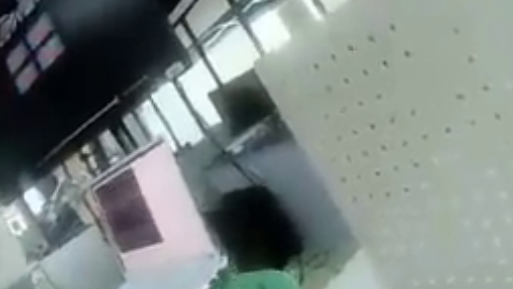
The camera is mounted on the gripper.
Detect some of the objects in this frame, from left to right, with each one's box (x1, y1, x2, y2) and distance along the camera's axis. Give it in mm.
black display screen: [95, 170, 164, 253], 851 mm
black monitor: [208, 71, 277, 135], 3031 mm

